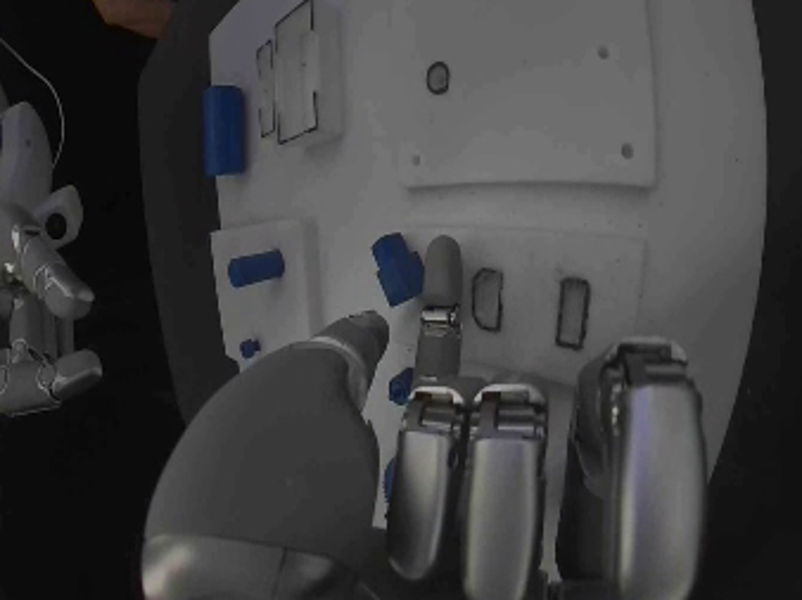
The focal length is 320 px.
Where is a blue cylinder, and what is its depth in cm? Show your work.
Position in the image: (224, 107)
Endpoints: (224, 86), (224, 174)
Apparent span = 174 − 86 = 88 px
Actual span ≈ 5.7 cm
Depth = focal length × actual span / apparent span = 320 × 5.7 / 88 = 20.7 cm
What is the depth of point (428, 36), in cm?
12.2
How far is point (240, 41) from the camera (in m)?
0.21
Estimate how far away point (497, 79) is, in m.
0.11
